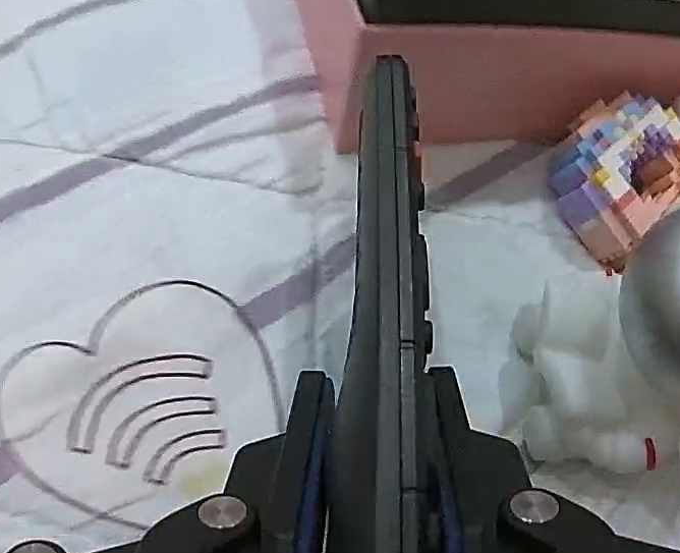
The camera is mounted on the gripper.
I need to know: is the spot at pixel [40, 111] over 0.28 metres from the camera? no
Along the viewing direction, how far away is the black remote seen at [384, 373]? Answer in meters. approx. 0.093 metres
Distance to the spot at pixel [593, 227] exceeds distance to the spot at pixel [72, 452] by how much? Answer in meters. approx. 0.044 metres
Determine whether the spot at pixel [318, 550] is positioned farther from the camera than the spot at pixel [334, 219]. no
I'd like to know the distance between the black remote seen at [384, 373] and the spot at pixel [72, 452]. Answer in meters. approx. 0.075 metres
